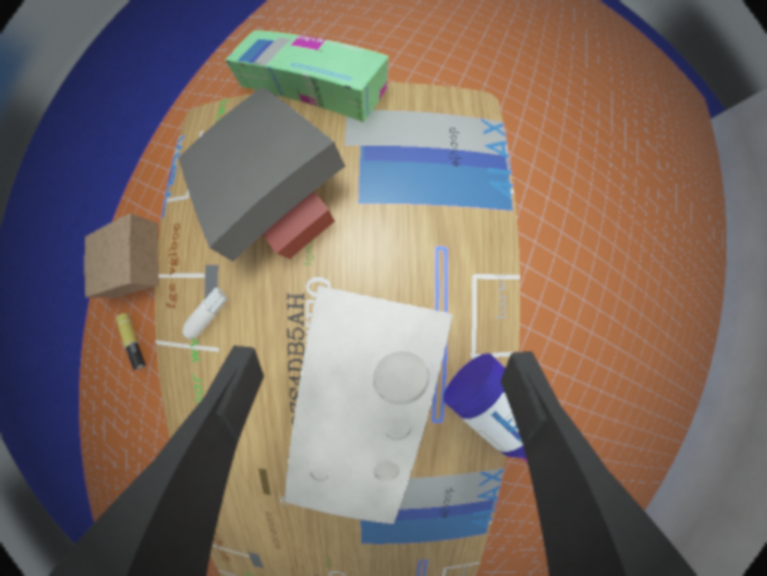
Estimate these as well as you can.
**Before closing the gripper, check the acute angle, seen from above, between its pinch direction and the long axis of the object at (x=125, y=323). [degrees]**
63

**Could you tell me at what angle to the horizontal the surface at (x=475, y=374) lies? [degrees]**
90

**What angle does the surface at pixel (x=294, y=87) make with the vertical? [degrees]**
0

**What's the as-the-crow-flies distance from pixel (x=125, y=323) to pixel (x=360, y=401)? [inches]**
8

